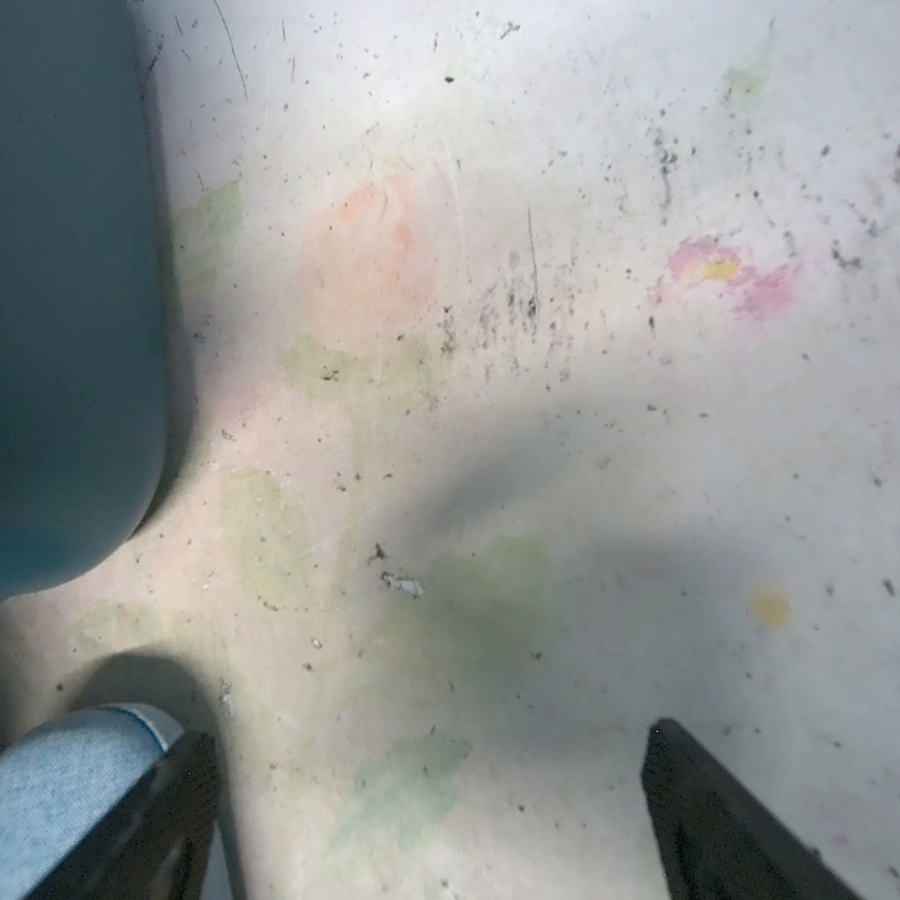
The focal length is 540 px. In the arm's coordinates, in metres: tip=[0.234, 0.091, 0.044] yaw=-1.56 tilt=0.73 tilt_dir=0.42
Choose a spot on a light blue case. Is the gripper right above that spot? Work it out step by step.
Light blue case: at (51, 790)
Going straight down, the gripper lands at: (465, 694)
Offset right in the image ≈ -0.091 m
Offset up in the image ≈ -0.021 m
Image right, in the arm's axes = (cos(yaw), sin(yaw)) = (cos(-1.56), sin(-1.56)) = (0.011, -1.000)
Image up, in the arm's axes = (-sin(yaw), cos(yaw)) = (1.000, 0.011)
Move = offset right × image right + offset up × image up = -0.091 × (0.011, -1.000) + (-0.021) × (1.000, 0.011) = (-0.022, 0.091) m
New position = tip + move = (0.234, 0.091) + (-0.022, 0.091) = (0.212, 0.182) m
Distance to move = √((-0.022)² + 0.091²) = 0.094 m
Lined up (within 0.02 m)? 0.094 ≥ 0.02, so no
